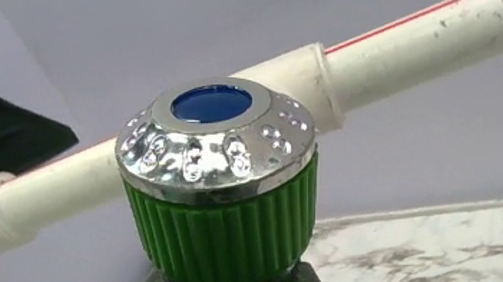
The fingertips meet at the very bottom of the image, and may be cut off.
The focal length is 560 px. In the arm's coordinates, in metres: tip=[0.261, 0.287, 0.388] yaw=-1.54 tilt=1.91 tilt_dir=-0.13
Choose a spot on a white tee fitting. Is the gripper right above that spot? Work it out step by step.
White tee fitting: at (304, 78)
Spot straight below the gripper: below the picture
Offset right in the picture: about 0.033 m
Offset up in the picture: about 0.075 m
Picture right, in the arm's axes = (cos(yaw), sin(yaw)) = (cos(-1.54), sin(-1.54)) = (0.031, -1.000)
Picture up, in the arm's axes = (-sin(yaw), cos(yaw)) = (1.000, 0.031)
Move = offset right * picture right + offset up * picture up = 0.033 * (0.031, -1.000) + 0.075 * (1.000, 0.031) = (0.076, -0.031) m
Goal = tip + move = (0.261, 0.287) + (0.076, -0.031) = (0.337, 0.256) m
Distance to move = sqrt(0.076^2 + (-0.031)^2) = 0.082 m
Lined up (within 0.02 m)? 0.082 >= 0.02, so no
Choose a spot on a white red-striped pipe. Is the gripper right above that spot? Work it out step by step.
White red-striped pipe: at (452, 7)
Spot straight below the gripper: below the picture
Offset right in the picture: about 0.089 m
Offset up in the picture: about 0.080 m
Picture right, in the arm's axes = (cos(yaw), sin(yaw)) = (cos(-1.54), sin(-1.54)) = (0.031, -1.000)
Picture up, in the arm's axes = (-sin(yaw), cos(yaw)) = (1.000, 0.031)
Move = offset right * picture right + offset up * picture up = 0.089 * (0.031, -1.000) + 0.080 * (1.000, 0.031) = (0.083, -0.087) m
Goal = tip + move = (0.261, 0.287) + (0.083, -0.087) = (0.344, 0.200) m
Distance to move = sqrt(0.083^2 + (-0.087)^2) = 0.120 m
Lined up (within 0.02 m)? 0.120 >= 0.02, so no
